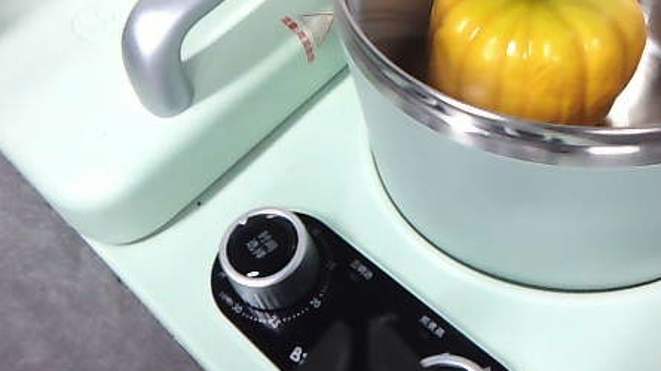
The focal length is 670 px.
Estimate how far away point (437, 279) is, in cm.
24.5
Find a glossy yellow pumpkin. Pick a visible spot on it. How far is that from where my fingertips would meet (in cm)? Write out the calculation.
Where the fingertips would meet: pixel (361, 345), depth ≈ 12.3 cm
Glossy yellow pumpkin: pixel (538, 24), depth ≈ 23.8 cm
Forward = object depth − fingertip depth = 23.8 − 12.3 = 11.5 cm
Right of the fingertips ≈ 6.4 cm
Down from the fingertips ≈ -8.7 cm
Distance = √(forward² + right² + down²) = √(11.5² + 6.4² + (-8.7)²) = 15.8 cm
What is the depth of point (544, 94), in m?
0.239
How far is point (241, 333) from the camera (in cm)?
24.5
